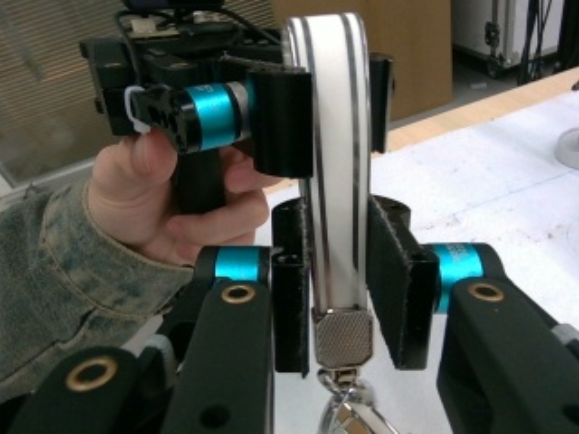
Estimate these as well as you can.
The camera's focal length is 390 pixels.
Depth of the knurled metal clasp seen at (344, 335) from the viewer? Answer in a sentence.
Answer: The estimated depth of the knurled metal clasp seen at (344, 335) from the camera is 9.6 cm.
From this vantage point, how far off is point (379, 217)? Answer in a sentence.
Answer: The z-distance from the camera to point (379, 217) is 9.0 cm.
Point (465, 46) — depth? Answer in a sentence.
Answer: The estimated depth of point (465, 46) from the camera is 206.2 cm.
